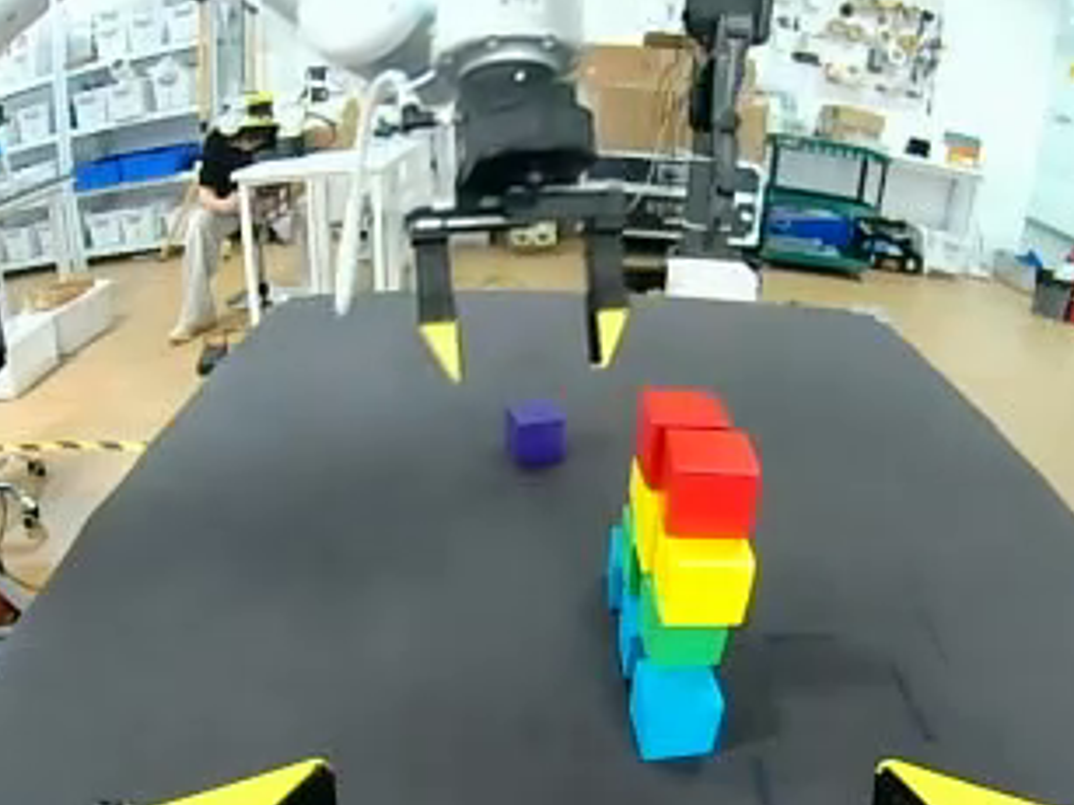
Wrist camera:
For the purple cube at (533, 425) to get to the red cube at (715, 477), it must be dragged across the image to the right.
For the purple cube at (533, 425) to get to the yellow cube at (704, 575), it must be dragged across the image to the right.
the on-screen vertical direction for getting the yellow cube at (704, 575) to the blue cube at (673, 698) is down
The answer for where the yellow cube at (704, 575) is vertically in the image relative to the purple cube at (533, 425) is down.
